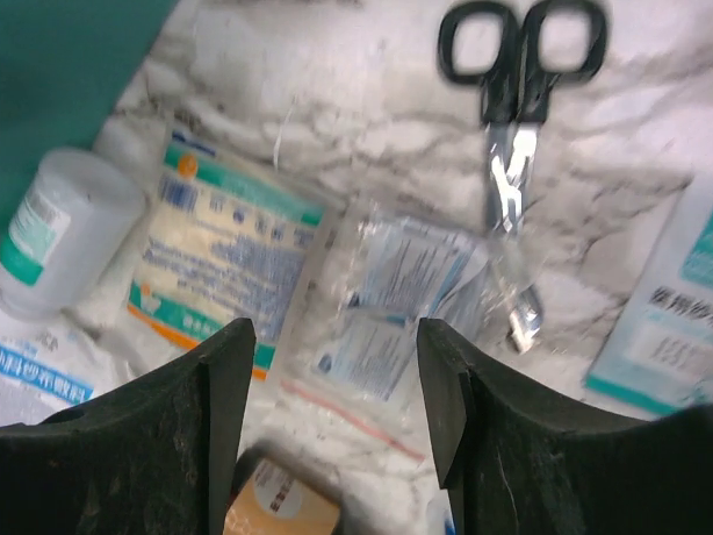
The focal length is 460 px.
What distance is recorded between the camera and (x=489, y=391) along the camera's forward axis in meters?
0.084

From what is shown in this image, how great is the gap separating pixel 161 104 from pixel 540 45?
0.170m

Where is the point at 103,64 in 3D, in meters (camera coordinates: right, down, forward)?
(-0.108, -0.087, 0.194)

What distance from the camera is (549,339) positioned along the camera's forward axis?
20.4cm

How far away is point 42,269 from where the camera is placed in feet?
0.667

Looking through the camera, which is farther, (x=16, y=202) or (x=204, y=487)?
(x=16, y=202)

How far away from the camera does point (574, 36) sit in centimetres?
17.3

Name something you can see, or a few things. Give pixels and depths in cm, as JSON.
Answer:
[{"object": "gauze packet", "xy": [221, 239], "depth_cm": 20.2}, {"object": "small white bottle", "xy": [58, 227], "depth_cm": 19.5}]

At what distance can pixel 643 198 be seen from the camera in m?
0.182

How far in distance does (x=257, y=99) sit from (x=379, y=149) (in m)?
0.060

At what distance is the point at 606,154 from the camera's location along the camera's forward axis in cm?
18.1

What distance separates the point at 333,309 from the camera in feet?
0.709

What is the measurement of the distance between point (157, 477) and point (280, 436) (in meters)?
0.185

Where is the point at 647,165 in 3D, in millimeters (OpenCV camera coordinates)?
(115, -40, 179)

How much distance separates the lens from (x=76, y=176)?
0.196 m

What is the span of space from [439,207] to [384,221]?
29 millimetres

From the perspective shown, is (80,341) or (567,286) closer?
(567,286)
